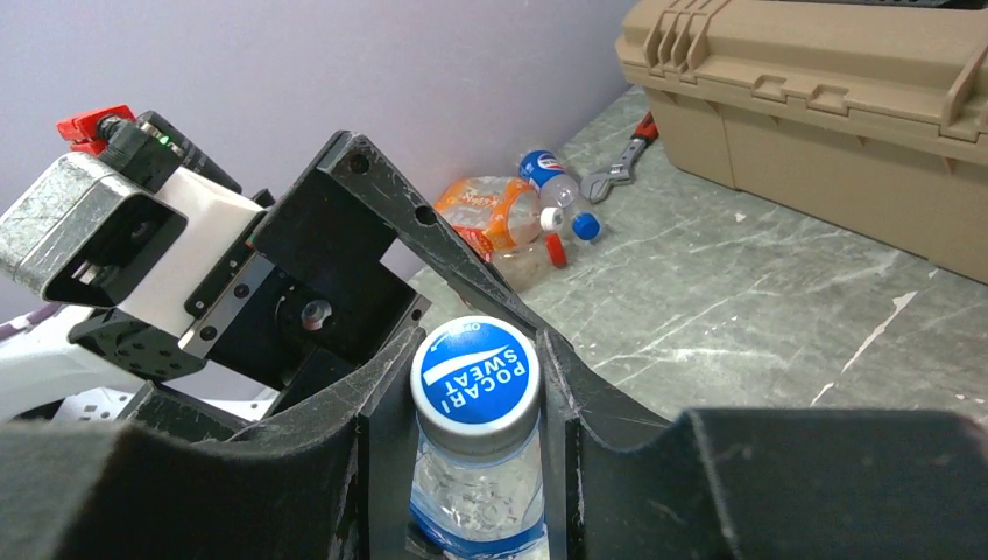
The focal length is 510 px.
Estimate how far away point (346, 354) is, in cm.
23.3
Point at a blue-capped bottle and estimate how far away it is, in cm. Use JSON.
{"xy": [540, 168], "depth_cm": 69.1}
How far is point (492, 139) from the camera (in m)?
0.754
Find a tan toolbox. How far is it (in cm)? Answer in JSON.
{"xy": [818, 99], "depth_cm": 38.2}
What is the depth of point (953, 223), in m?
0.390
